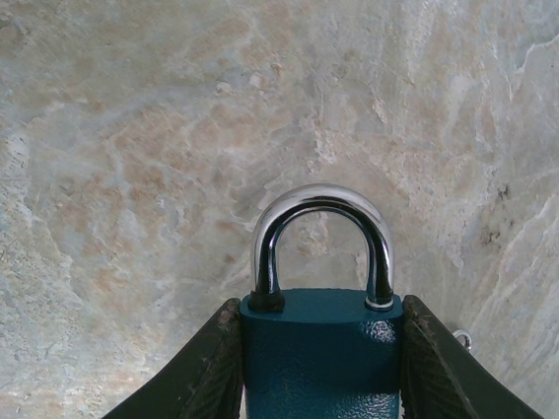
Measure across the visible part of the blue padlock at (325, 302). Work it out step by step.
Actual size ≈ 3.6 cm
Opposite edges: (242, 302), (400, 302)
Size in the image = 400 - 242 = 158 px
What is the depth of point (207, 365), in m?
0.064
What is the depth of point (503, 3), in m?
0.253
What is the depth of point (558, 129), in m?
0.294
